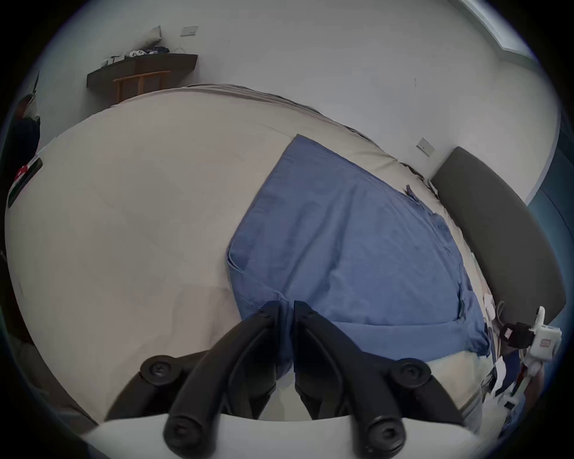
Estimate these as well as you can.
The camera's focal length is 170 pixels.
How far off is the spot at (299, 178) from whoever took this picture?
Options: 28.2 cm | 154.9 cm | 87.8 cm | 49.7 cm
28.2 cm
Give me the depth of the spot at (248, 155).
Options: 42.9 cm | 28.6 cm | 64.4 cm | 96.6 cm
28.6 cm
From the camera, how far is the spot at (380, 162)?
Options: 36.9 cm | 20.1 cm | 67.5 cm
67.5 cm
